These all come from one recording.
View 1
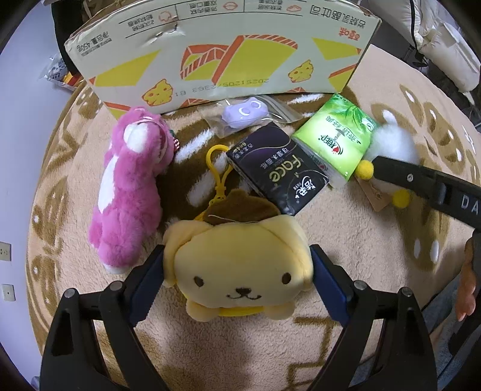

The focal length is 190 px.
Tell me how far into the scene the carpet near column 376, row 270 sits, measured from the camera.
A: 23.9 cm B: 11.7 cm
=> B
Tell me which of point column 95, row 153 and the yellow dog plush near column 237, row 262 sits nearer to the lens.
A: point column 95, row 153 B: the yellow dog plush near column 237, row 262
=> B
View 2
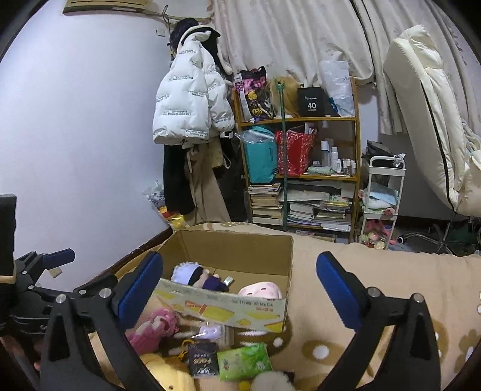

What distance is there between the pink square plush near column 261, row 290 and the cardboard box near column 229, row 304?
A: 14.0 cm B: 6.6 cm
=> B
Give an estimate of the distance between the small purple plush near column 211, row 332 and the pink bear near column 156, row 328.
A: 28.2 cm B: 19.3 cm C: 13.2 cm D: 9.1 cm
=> D
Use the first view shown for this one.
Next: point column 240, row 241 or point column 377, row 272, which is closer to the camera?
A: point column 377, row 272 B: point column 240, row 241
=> B
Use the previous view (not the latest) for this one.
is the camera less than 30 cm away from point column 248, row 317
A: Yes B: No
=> A
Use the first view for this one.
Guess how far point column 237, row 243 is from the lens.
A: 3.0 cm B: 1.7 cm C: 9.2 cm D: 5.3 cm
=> C
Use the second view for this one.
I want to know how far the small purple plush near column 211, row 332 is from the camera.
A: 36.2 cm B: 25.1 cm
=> B
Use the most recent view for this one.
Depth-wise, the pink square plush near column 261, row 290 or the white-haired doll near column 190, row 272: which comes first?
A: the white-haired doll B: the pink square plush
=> B
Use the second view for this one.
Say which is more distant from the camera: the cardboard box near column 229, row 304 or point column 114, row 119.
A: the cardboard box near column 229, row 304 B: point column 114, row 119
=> B
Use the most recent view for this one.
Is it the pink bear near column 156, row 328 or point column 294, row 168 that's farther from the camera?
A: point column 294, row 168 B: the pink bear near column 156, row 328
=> A
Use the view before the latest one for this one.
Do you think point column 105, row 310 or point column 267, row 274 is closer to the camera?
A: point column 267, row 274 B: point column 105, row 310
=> B
